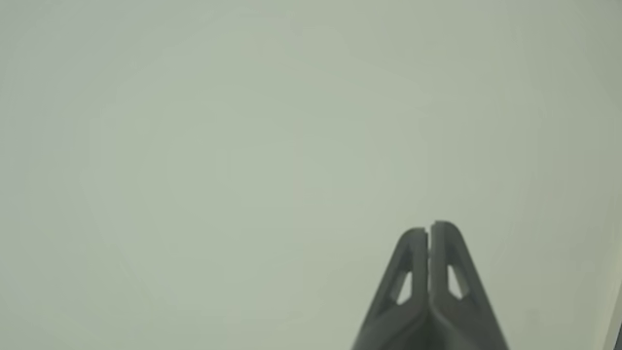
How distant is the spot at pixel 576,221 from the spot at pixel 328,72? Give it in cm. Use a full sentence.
The actual distance between the spot at pixel 328,72 and the spot at pixel 576,221 is close to 46.1 cm.
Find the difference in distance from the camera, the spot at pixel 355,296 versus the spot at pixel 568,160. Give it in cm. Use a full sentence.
Measured from the camera, the spot at pixel 355,296 sits behind the spot at pixel 568,160 by 12.7 cm.
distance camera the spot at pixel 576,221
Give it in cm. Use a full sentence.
The z-distance from the camera to the spot at pixel 576,221 is 71.1 cm.
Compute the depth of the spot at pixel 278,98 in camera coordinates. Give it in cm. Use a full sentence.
The spot at pixel 278,98 appears at a camera distance of 66.0 cm.
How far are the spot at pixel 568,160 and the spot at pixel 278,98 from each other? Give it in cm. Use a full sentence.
The spot at pixel 568,160 and the spot at pixel 278,98 sit about 43.4 cm from each other.
